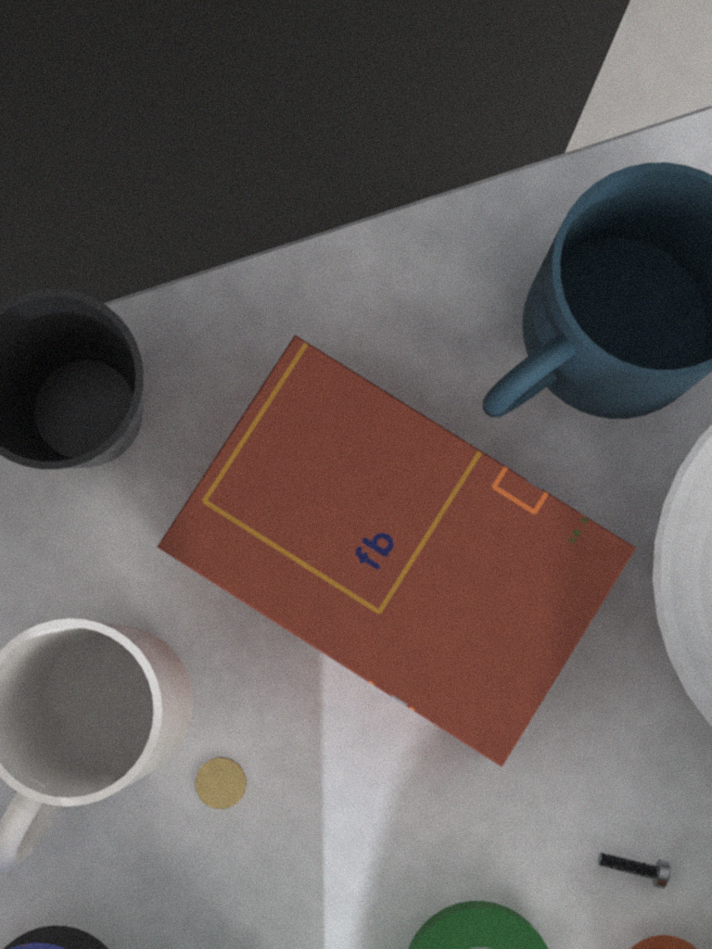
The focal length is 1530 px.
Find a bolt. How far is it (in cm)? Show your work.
Location: (638, 868)
Edge pixels: (598, 858), (669, 876)
Span in the image = √((669 - 598)² + (876 - 858)²) = 73 px
Actual span ≈ 3.0 cm
Distance = focal length × actual span / span in the image = 1530 × 3.0 / 73 = 62.9 cm
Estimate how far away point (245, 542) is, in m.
0.592
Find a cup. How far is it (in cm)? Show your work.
Location: (67, 381)
Edge pixels: (71, 291), (71, 468)
Span in the image = 468 - 291 = 177 px
Actual span ≈ 6.9 cm
Distance = focal length × actual span / span in the image = 1530 × 6.9 / 177 = 59.6 cm
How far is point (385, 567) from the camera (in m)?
0.591
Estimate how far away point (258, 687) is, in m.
0.648
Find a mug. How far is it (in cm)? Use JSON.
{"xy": [82, 720], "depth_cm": 64.2}
